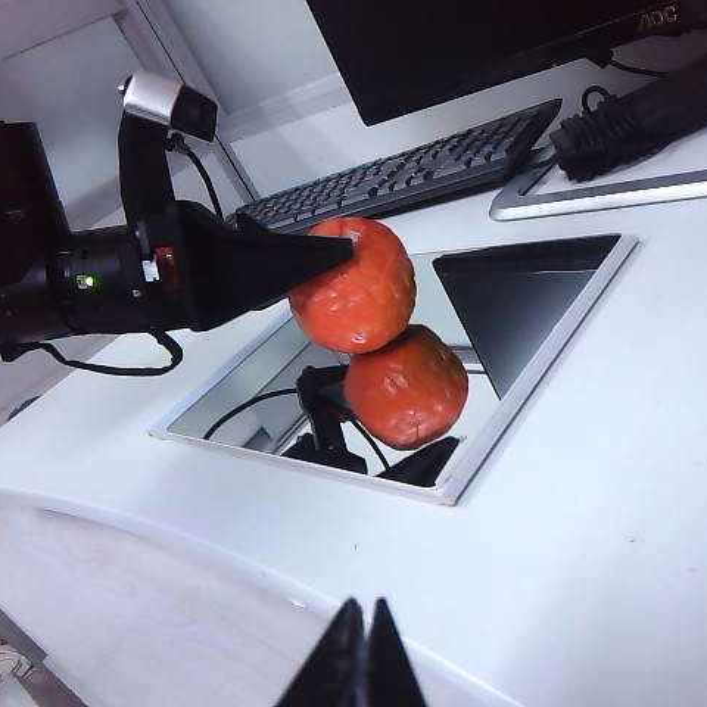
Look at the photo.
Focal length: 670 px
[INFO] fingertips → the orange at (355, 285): 261 millimeters
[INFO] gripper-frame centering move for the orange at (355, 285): left 35 millimeters / down 70 millimeters
